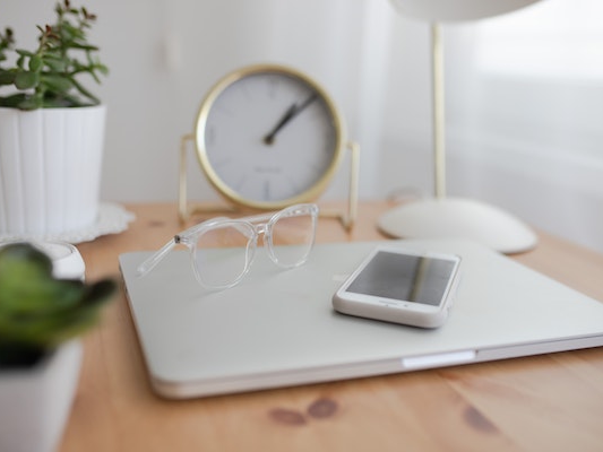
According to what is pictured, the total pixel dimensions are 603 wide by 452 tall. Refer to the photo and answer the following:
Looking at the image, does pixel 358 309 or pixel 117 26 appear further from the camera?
pixel 117 26

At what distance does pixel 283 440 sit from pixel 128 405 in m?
0.11

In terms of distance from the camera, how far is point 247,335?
484 millimetres

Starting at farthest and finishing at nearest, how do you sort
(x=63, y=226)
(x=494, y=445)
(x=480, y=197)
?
(x=480, y=197) > (x=63, y=226) > (x=494, y=445)

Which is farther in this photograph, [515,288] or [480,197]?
[480,197]

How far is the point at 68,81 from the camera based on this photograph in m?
0.73

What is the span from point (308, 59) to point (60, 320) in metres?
1.16

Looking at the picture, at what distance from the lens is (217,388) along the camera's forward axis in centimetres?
43

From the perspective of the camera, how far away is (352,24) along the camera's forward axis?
1405 mm

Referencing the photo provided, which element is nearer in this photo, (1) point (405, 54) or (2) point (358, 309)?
(2) point (358, 309)

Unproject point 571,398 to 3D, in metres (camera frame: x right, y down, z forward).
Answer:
(0.20, 0.13, 0.46)

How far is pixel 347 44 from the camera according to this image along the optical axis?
1.41 meters

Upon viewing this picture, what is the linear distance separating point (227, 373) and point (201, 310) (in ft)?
0.37

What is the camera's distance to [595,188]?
0.95 meters

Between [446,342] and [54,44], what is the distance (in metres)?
0.62

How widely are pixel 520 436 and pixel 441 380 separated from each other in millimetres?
82

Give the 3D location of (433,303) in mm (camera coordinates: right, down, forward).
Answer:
(113, 66, 530)

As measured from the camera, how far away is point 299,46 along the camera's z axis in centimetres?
136

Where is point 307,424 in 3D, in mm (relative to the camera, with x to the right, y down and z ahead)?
(4, 131, 412)

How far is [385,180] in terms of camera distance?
1522 mm

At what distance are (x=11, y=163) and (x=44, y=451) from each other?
459mm

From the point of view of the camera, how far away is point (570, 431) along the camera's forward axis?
1.36ft

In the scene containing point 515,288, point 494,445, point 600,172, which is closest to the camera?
point 494,445
